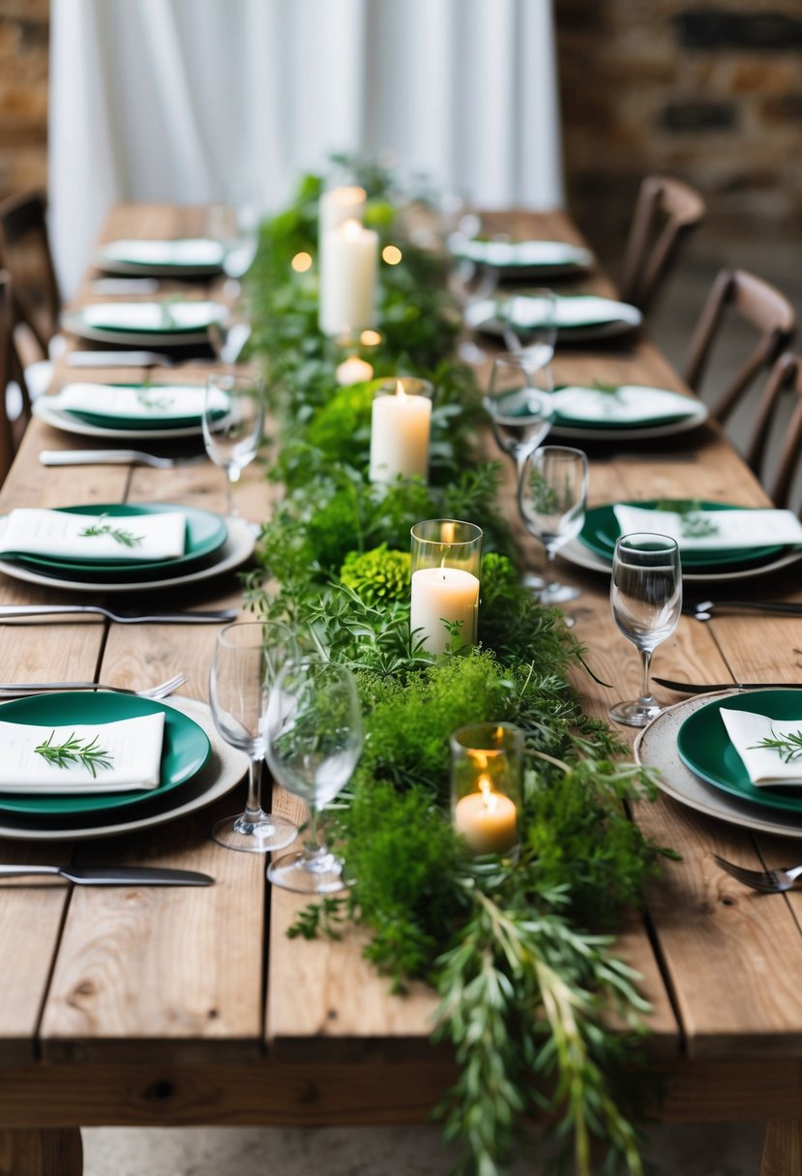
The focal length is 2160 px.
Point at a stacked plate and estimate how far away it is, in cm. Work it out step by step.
Pixel: (566, 314)
Edge pixels: (467, 314), (641, 319)
Span in the image = √((641 − 467)² + (319 − 314)²) = 174 px
Physical span ≈ 25.3 cm
Distance = focal length × physical span / span in the image = 2160 × 25.3 / 174 = 314.1 cm
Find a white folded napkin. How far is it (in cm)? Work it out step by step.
Pixel: (139, 400)
Edge pixels: (52, 400), (225, 402)
Span in the image = √((225 − 52)² + (402 − 400)²) = 173 px
Physical span ≈ 21.9 cm
Distance = focal length × physical span / span in the image = 2160 × 21.9 / 173 = 273.4 cm
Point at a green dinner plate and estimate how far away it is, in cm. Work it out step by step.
Pixel: (699, 560)
Edge pixels: (584, 524), (780, 550)
Span in the image = √((780 − 584)² + (550 − 524)²) = 198 px
Physical span ≈ 21.6 cm
Distance = focal length × physical span / span in the image = 2160 × 21.6 / 198 = 235.6 cm
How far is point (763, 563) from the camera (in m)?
2.354
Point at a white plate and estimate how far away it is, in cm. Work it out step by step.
Pixel: (98, 429)
Edge pixels: (33, 414), (197, 436)
Span in the image = √((197 − 33)² + (436 − 414)²) = 165 px
Physical span ≈ 20.6 cm
Distance = focal length × physical span / span in the image = 2160 × 20.6 / 165 = 269.7 cm
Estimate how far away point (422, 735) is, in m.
1.875
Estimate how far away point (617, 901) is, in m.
1.799
